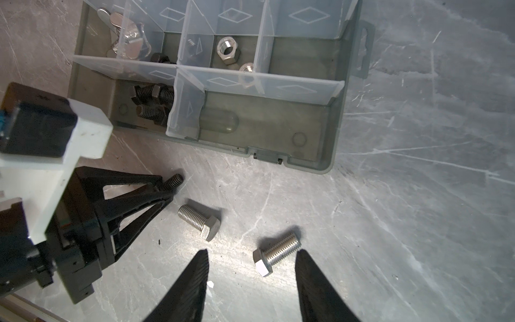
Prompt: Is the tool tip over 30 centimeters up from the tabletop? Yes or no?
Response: no

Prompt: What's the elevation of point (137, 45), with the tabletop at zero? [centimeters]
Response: 3.8 centimeters

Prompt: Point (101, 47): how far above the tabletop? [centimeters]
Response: 2.6 centimeters

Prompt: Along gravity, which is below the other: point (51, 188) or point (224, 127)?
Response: point (224, 127)

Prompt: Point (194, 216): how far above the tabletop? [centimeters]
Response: 1.5 centimeters

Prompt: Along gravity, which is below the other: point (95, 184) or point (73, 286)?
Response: point (95, 184)

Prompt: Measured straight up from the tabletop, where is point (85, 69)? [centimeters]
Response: 3.8 centimeters

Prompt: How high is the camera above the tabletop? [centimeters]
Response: 20.4 centimeters

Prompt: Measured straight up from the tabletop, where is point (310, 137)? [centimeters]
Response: 0.0 centimeters

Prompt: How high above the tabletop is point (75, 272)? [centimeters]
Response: 10.1 centimeters

